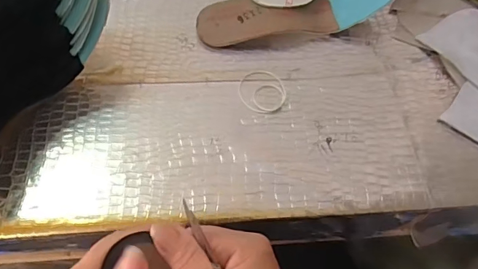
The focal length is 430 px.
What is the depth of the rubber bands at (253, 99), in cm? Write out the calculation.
Opposite edges: (237, 92), (286, 92)
Real size ≈ 4.7 cm
Size in the image = 286 - 237 = 49 px
Distance = focal length * real size / size in the image = 430 * 4.7 / 49 = 41.2 cm
